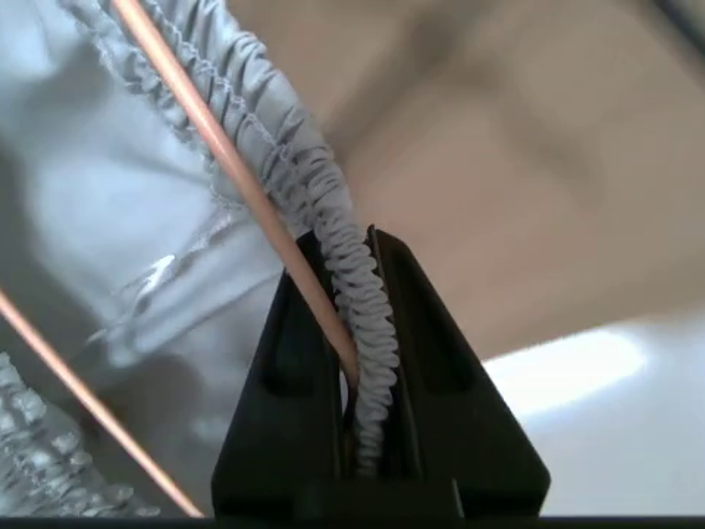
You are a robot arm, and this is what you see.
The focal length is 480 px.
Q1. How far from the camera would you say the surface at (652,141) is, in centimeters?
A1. about 76.3 centimeters

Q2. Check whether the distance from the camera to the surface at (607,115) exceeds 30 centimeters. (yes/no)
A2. yes

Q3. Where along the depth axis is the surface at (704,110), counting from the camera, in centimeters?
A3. about 70.9 centimeters

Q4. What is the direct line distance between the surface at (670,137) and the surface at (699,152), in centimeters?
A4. about 4.3 centimeters

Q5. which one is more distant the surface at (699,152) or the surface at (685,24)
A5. the surface at (699,152)

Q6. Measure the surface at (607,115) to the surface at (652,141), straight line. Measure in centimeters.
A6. about 8.8 centimeters

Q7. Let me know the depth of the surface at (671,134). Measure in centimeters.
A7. about 74.9 centimeters

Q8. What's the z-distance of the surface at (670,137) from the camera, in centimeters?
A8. about 75.1 centimeters

